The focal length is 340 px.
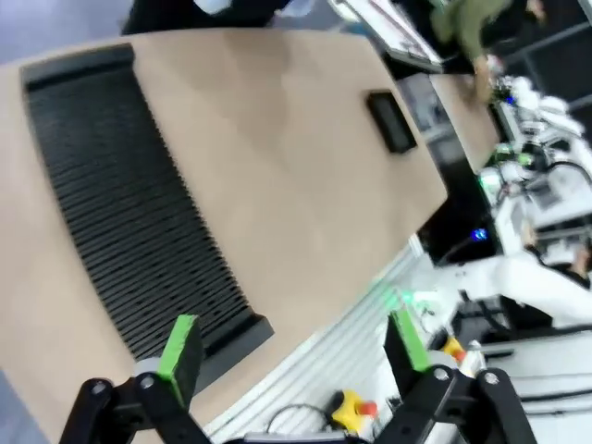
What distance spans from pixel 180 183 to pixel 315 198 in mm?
279

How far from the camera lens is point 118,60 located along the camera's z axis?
396 millimetres

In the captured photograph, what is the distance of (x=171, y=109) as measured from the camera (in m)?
0.485

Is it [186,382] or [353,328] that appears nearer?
[186,382]

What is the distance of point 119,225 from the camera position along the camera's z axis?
1.246 ft

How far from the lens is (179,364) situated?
107 millimetres

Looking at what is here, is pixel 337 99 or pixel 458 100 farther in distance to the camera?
pixel 458 100

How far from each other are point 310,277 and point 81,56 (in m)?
0.511

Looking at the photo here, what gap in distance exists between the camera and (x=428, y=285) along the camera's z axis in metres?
0.993

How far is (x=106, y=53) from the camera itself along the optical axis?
382mm

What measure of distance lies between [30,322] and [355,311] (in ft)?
2.413

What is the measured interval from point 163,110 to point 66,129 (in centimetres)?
16.4

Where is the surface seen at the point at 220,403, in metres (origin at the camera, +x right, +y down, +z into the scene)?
(-0.106, 0.249, 0.420)

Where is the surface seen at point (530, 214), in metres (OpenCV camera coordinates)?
(2.282, -0.125, 2.707)

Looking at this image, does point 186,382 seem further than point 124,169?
No

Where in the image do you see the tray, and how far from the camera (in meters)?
(390, 121), 0.898 meters

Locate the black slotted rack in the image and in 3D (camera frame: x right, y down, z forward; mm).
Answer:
[130,223], at (-208, -5, 389)

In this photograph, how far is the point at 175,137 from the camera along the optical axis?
0.480m

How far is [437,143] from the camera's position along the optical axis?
74.81 inches
